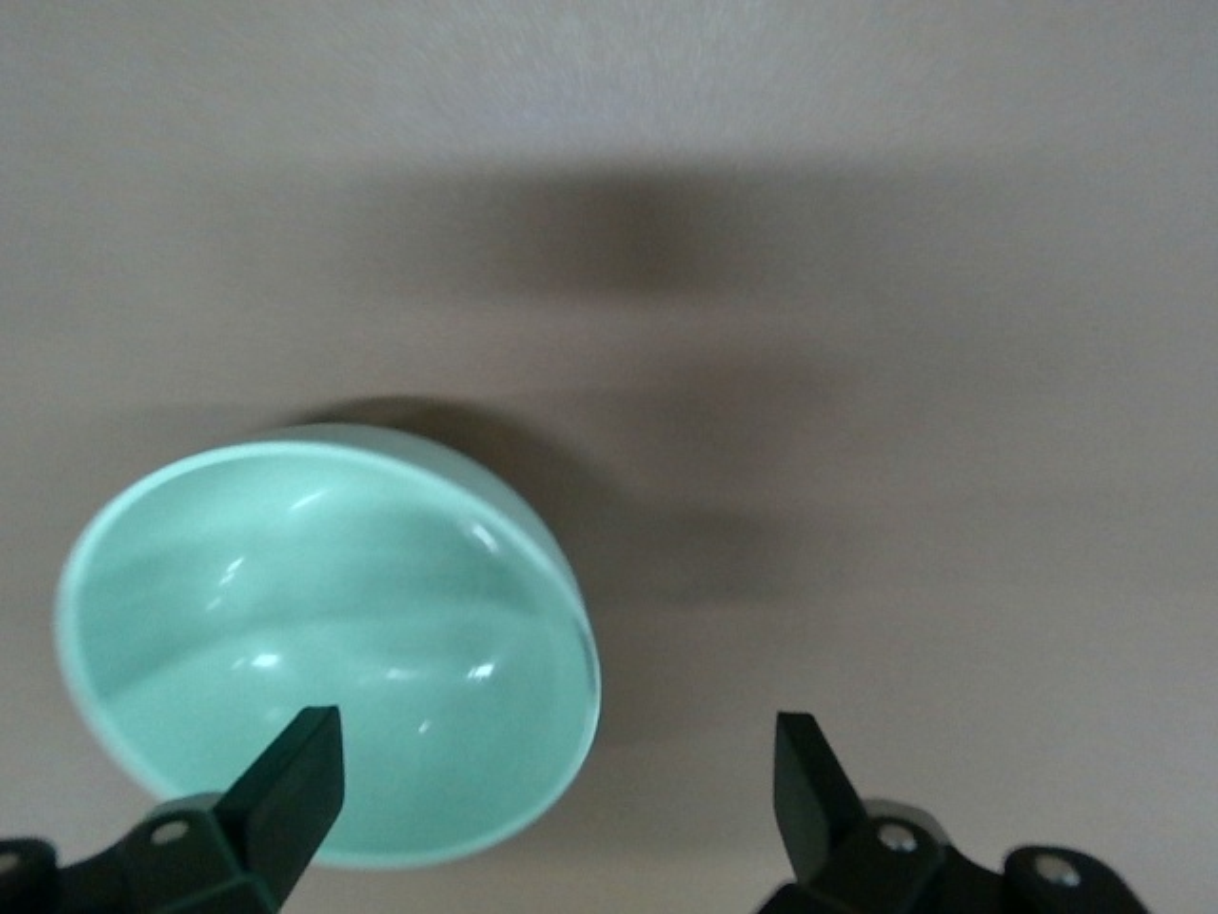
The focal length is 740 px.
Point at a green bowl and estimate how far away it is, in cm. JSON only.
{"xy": [349, 566], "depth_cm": 22.4}
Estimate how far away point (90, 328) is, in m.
0.205
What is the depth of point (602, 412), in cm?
21.3
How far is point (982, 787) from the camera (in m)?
0.271
